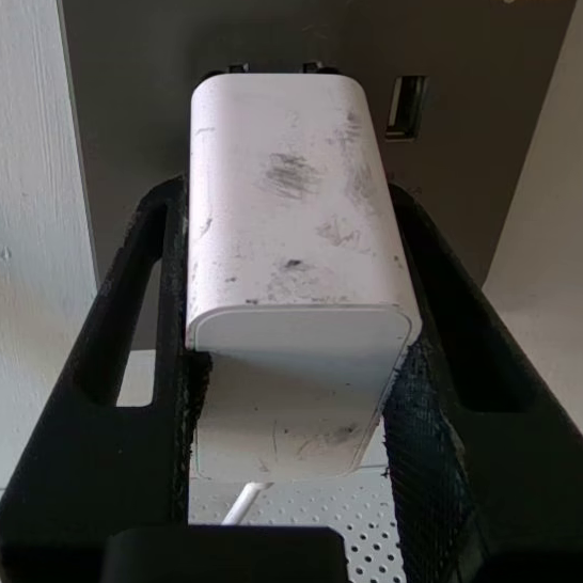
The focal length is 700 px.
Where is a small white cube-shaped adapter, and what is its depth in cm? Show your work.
Location: (304, 315)
Edges: (188, 277), (409, 277)
Span in pixels = 409 - 188 = 221 px
Physical span: about 2.9 cm
Distance = focal length * physical span / span in pixels = 700 * 2.9 / 221 = 9.2 cm
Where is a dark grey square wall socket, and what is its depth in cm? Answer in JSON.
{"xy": [432, 19], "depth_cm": 11.4}
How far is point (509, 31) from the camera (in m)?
0.116
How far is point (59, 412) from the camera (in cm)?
7.9
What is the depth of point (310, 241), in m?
0.094
